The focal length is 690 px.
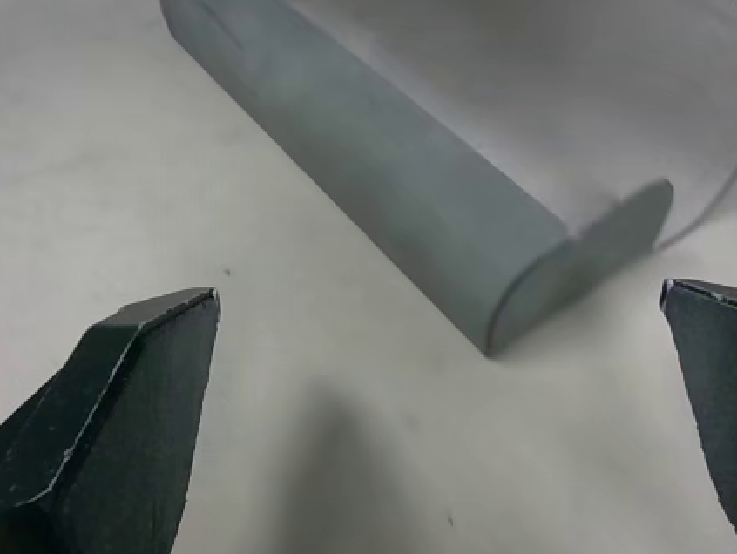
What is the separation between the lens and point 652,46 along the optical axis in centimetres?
17.3

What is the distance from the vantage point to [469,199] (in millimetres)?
133

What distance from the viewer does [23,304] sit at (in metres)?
0.142

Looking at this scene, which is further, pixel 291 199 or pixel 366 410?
pixel 291 199

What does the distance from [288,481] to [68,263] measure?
7.0 centimetres

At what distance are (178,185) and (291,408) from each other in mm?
69

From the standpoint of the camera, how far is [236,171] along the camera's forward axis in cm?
17.3

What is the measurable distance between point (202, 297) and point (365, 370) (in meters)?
0.045

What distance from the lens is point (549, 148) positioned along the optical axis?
187 mm

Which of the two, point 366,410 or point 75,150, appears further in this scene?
point 75,150

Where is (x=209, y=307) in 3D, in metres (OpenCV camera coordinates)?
(-0.024, 0.005, 0.106)

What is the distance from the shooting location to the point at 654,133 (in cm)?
17.9

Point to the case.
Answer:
(473, 131)

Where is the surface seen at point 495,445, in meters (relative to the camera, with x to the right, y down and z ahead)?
(0.023, 0.031, 0.130)

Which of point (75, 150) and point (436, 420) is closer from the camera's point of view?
point (436, 420)

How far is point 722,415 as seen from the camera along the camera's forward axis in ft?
0.305

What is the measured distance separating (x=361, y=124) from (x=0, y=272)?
8.5cm

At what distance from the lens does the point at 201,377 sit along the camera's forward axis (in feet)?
0.330
